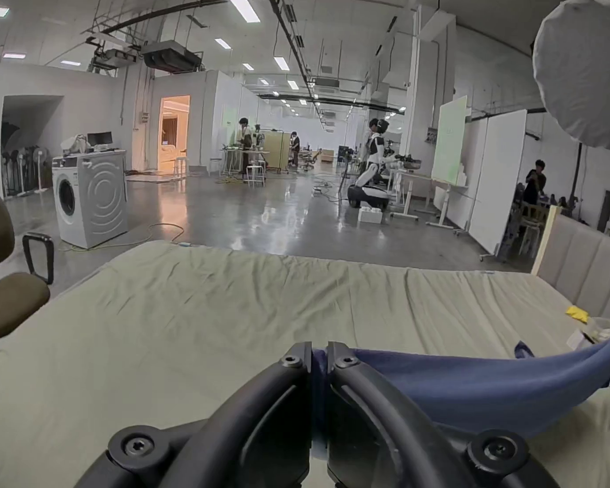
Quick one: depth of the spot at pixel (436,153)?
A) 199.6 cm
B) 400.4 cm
B

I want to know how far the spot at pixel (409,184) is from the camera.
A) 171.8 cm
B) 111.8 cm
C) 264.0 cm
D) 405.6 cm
D

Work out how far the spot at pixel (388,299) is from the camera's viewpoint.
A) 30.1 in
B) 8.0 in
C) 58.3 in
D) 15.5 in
A

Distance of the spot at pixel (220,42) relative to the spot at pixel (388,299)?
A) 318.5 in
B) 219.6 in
A

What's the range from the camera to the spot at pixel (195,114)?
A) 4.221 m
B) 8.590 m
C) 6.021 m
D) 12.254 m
C

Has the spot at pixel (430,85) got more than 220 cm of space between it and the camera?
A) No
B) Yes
B

